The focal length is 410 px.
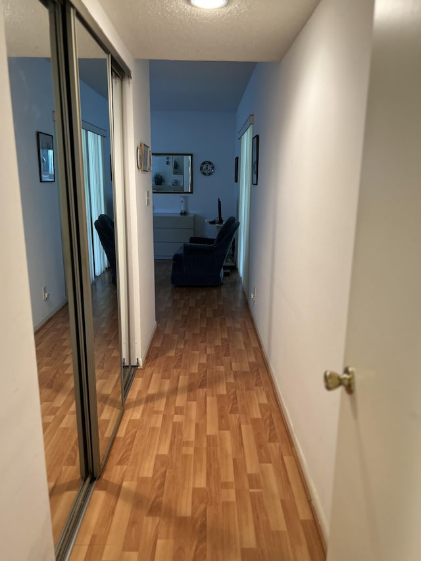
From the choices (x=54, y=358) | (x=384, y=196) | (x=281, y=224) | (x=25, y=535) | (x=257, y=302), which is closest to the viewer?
(x=384, y=196)

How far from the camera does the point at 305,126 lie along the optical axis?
2.12 meters

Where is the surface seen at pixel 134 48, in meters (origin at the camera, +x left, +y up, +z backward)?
(0.47, 1.44, -2.56)

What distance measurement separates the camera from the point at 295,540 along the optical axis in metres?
1.70

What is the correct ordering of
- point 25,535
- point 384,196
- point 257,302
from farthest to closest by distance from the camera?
point 257,302, point 25,535, point 384,196

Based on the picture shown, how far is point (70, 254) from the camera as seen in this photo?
1731 mm

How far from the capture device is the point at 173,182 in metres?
7.70

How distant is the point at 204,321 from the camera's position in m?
4.28

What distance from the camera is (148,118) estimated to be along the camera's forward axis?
11.1 ft

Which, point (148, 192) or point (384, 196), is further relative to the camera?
point (148, 192)

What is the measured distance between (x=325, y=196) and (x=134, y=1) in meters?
1.23

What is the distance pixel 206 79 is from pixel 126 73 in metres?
2.71

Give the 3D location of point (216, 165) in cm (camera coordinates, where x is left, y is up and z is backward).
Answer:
(-10, 213, -762)

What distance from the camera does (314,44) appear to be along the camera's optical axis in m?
1.96

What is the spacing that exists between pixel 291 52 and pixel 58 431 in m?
2.43

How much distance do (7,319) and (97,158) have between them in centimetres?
130

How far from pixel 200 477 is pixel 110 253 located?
4.16ft

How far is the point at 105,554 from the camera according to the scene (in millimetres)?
1618

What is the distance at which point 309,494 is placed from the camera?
75.6 inches

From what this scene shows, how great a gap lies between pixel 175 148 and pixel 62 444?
653cm

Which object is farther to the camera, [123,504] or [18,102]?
[123,504]

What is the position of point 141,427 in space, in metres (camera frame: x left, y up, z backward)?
(0.41, -0.87, -2.46)
